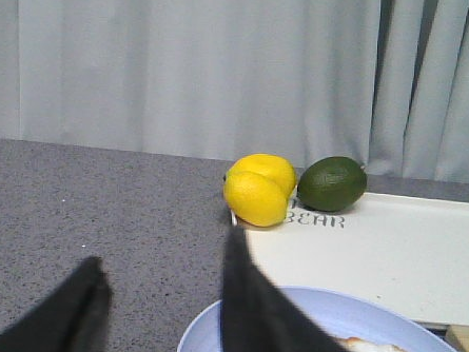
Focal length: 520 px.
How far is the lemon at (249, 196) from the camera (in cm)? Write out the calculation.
Real span ≈ 7.5 cm
Endpoints: (223, 188), (286, 209)
Apparent span = sqrt((286 - 223)^2 + (209 - 188)^2) = 66 px
Distance from the camera = focal length * real span / apparent span = 520 * 7.5 / 66 = 59.1 cm
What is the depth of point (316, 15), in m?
0.70
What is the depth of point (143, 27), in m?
0.72
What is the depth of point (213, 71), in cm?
74.0
